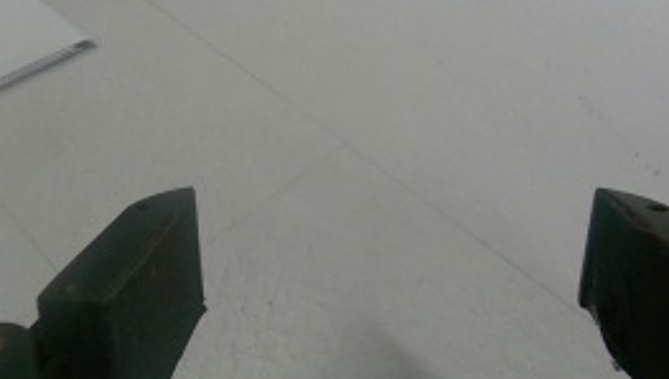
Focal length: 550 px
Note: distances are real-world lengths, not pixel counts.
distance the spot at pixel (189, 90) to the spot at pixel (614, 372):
159 mm
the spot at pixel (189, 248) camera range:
94 mm
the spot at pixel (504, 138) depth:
194 mm
